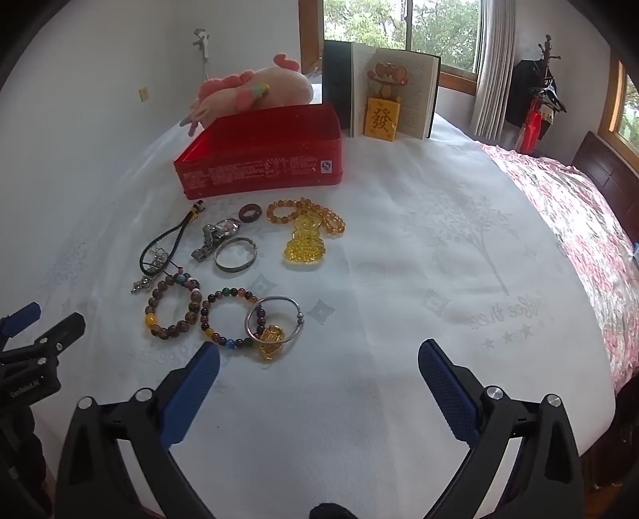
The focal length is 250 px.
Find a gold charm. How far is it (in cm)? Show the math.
Position in the image: (274, 334)
Edges: (262, 356), (279, 327)
Size in the image = √((279 - 262)² + (356 - 327)²) = 34 px
Real size ≈ 2.8 cm
Distance from the camera = focal length · real size / size in the image = 250 · 2.8 / 34 = 20.6 cm
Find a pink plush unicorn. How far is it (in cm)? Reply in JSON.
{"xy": [280, 85], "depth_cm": 42.7}
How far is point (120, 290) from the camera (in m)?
0.237
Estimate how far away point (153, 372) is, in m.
0.175
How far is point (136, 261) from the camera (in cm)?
26.4
